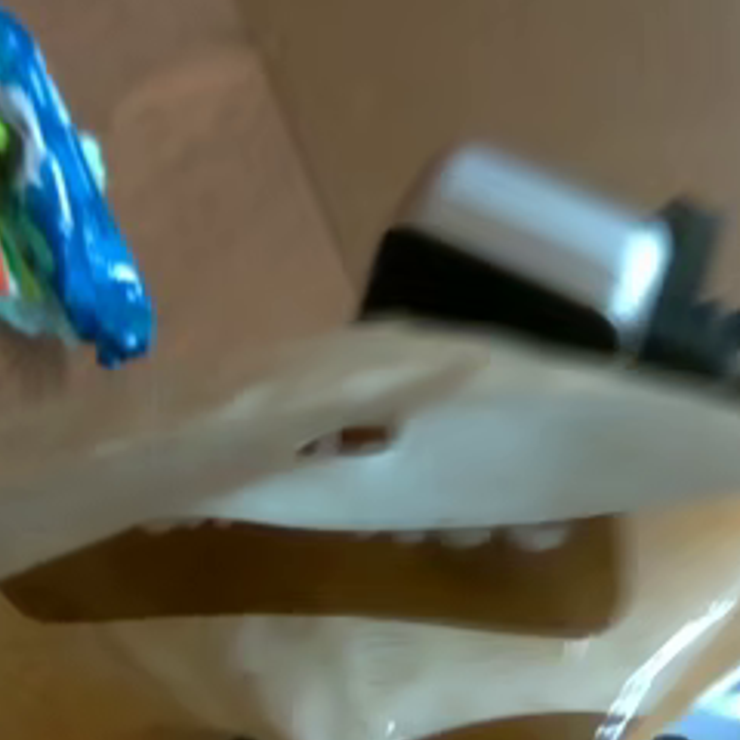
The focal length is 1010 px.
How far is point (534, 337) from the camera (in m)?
0.158
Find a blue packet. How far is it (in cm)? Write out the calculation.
Location: (94, 275)
Opposite edges: (22, 193), (96, 164)
Span in pixels = √((96 - 22)² + (193 - 164)²) = 79 px
True span ≈ 4.0 cm
Distance from the camera = focal length × true span / span in pixels = 1010 × 4.0 / 79 = 51.1 cm
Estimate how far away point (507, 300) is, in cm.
15.6
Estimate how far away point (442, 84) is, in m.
0.848
